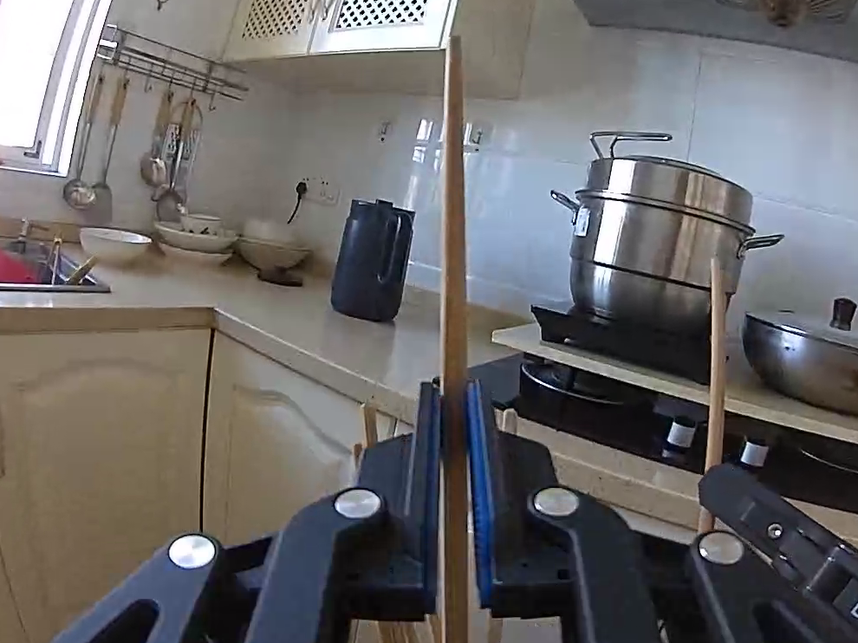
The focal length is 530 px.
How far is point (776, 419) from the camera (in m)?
0.546
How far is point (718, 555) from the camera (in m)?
0.062
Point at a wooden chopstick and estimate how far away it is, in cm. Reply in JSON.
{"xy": [453, 222], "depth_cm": 14.8}
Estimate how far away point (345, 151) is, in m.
1.522
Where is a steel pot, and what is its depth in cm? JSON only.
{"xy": [661, 239], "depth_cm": 69.9}
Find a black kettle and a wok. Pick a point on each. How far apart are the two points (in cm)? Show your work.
Black kettle: pixel (371, 261), depth ≈ 102.7 cm
Wok: pixel (835, 365), depth ≈ 53.4 cm
Offset across the image ≈ 65.0 cm
Depth offset = 102.7 − 53.4 = 49.3 cm
Straight-line distance = √(offset across the image² + depth offset²) = √(65.0² + 49.3²) = 81.6 cm
